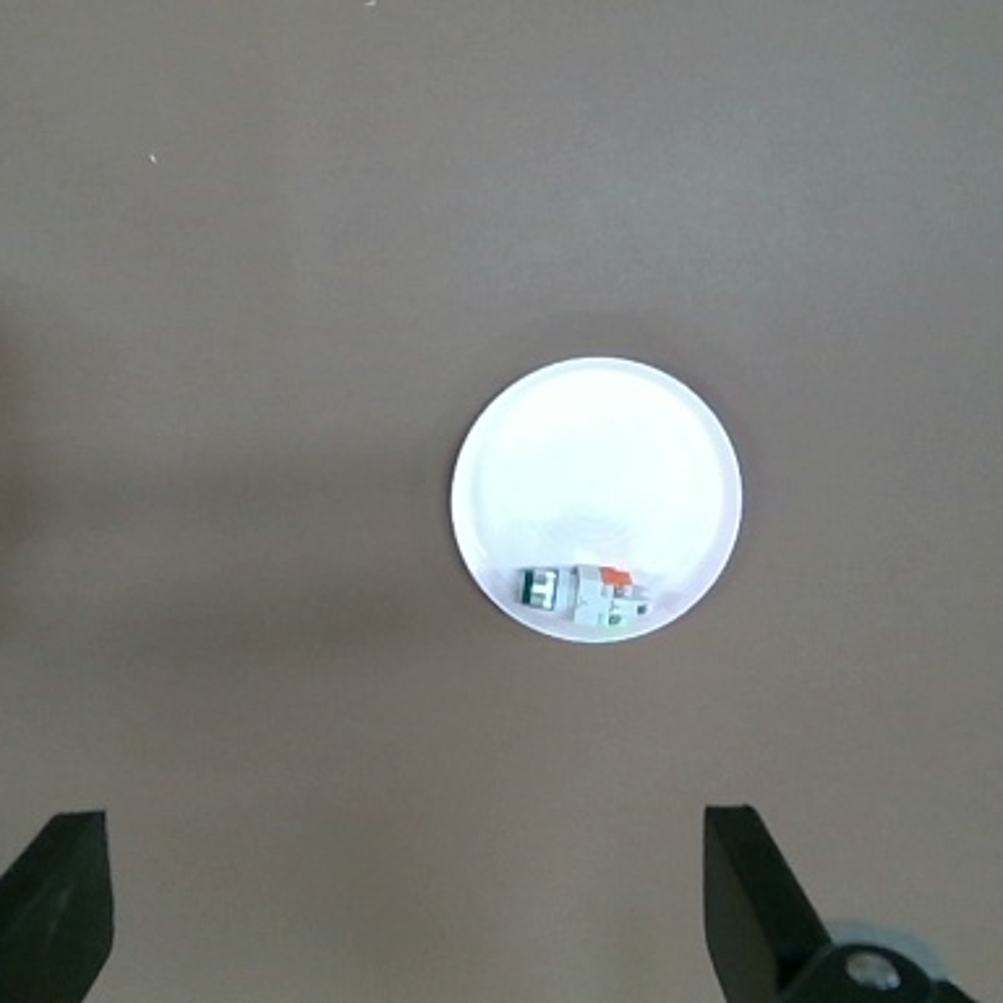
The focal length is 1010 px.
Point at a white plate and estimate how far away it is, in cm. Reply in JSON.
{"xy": [599, 463], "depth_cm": 65.8}
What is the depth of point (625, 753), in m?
0.688
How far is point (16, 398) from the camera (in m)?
0.667
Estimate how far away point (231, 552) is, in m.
0.677
